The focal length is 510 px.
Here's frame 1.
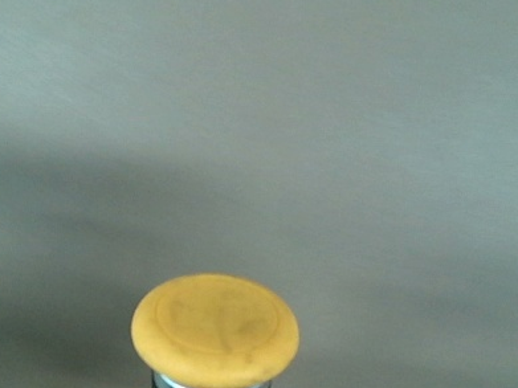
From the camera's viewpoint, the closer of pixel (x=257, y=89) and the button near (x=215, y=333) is the button near (x=215, y=333).
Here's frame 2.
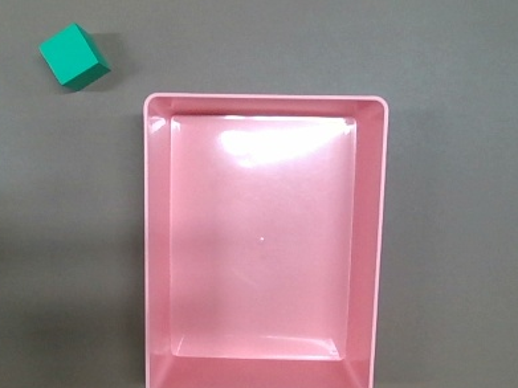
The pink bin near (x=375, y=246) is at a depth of 0.534 meters.
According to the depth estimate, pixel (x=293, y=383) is 0.575 meters from the camera.
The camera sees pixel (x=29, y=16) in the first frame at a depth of 0.252 meters.
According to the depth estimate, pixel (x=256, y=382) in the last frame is 0.576 meters from the camera.
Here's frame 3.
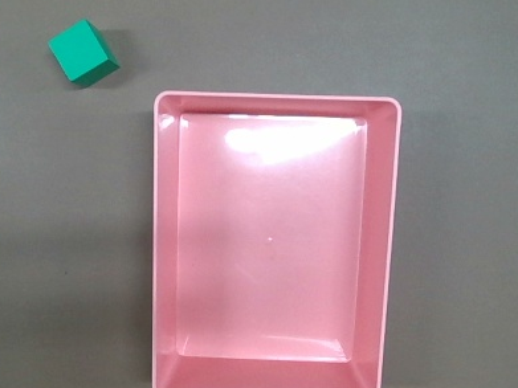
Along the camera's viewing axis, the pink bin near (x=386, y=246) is 0.529 meters out.
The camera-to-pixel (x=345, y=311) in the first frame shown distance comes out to 0.254 meters.
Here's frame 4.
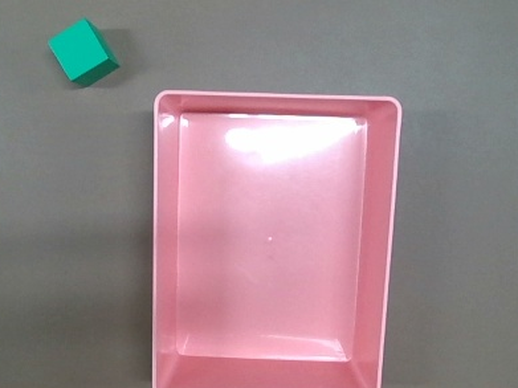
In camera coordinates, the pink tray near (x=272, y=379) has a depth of 0.582 meters.
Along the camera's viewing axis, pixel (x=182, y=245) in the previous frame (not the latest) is 0.617 meters out.
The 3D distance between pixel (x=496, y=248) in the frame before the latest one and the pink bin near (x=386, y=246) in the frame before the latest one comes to 0.177 meters.
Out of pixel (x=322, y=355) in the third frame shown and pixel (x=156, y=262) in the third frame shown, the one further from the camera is pixel (x=322, y=355) in the third frame shown.
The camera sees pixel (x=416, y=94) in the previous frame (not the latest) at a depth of 0.603 meters.
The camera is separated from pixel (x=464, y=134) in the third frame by 0.607 meters.
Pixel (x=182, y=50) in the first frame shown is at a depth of 0.252 meters.
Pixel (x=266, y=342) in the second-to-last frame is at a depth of 0.628 meters.
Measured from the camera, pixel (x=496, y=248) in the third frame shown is 0.618 meters away.
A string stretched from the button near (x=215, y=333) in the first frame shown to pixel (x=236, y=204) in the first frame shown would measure 0.138 meters.
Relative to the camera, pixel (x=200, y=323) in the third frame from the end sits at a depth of 0.629 meters.
